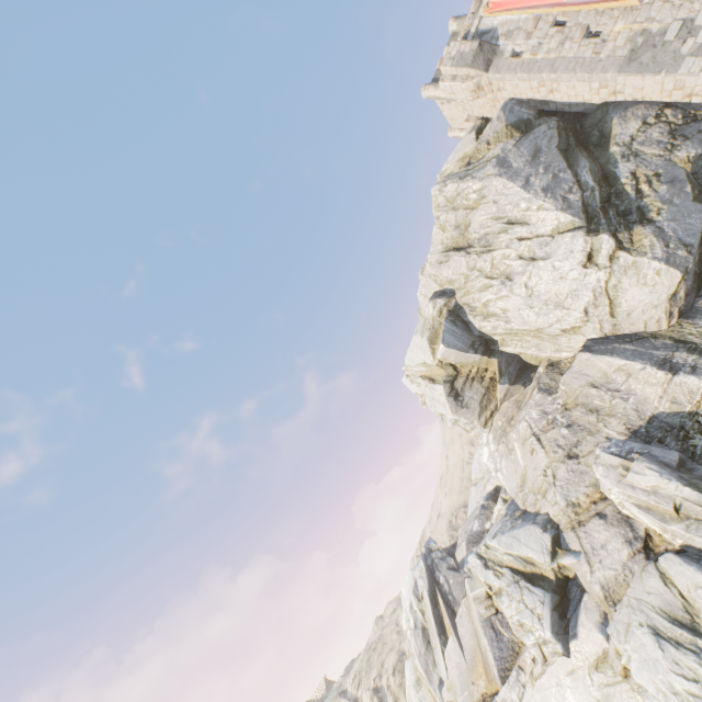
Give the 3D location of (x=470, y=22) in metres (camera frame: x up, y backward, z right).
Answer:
(19.29, -20.61, 6.99)

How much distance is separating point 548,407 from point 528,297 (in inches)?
229

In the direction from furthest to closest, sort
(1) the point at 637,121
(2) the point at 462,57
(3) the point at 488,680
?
(2) the point at 462,57
(1) the point at 637,121
(3) the point at 488,680

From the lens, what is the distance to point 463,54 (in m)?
20.2

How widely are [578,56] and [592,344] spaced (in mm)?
14134

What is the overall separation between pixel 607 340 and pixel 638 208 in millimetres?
5874

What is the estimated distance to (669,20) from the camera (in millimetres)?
15211

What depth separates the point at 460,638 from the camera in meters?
18.1

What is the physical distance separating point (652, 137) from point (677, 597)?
18.6 meters

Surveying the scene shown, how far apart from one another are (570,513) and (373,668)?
1284 inches

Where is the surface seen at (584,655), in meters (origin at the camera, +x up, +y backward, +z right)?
(-10.78, -12.43, 8.25)

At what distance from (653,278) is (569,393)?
237 inches

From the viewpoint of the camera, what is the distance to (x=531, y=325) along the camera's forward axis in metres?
18.8

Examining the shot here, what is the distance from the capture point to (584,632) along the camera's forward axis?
501 inches

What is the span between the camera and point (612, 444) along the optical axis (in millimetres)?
13242

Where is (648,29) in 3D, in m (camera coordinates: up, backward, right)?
(14.32, -15.62, 13.25)

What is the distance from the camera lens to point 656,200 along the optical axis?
15000mm

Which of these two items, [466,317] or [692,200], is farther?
[466,317]

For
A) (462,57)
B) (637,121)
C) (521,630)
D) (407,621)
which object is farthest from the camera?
(407,621)

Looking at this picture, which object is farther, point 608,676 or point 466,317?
point 466,317

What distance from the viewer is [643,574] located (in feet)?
38.0

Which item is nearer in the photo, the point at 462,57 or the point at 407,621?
the point at 462,57

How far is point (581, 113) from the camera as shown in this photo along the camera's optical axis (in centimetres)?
1955
